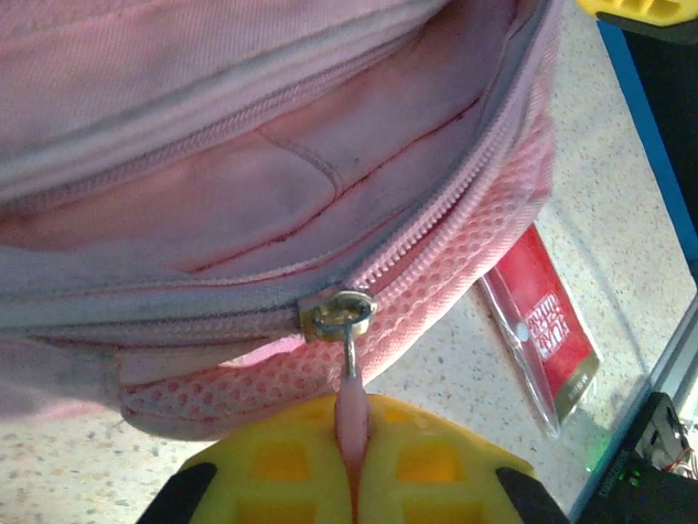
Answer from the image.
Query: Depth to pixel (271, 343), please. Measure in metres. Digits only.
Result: 0.097
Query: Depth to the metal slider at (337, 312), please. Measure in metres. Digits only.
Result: 0.093
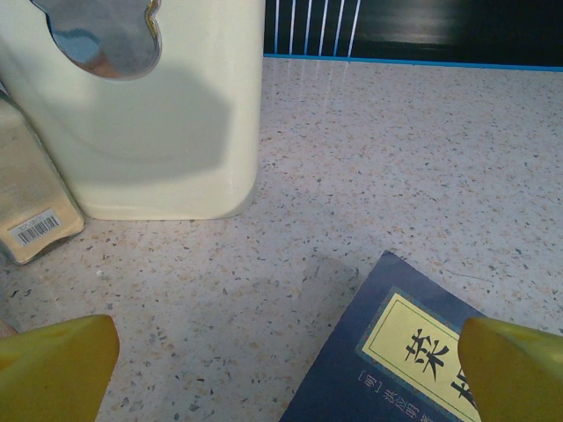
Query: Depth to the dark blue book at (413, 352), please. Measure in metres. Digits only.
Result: 0.147
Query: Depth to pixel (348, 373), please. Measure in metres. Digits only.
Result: 0.143
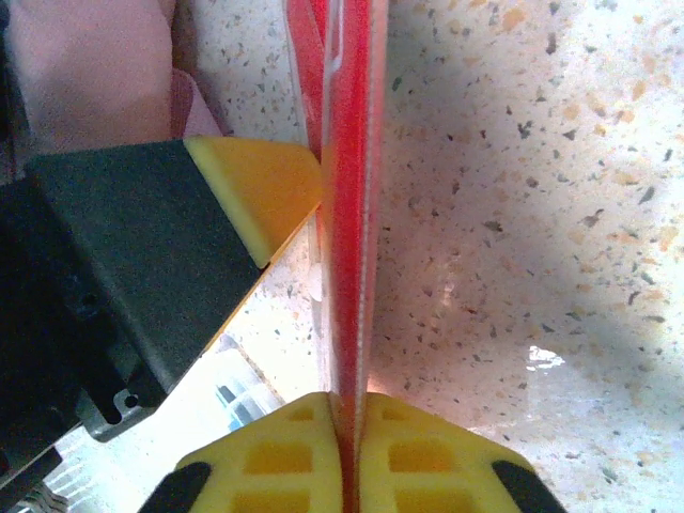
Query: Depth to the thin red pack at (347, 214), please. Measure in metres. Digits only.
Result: 0.062
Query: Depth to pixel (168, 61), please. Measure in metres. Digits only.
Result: 0.139
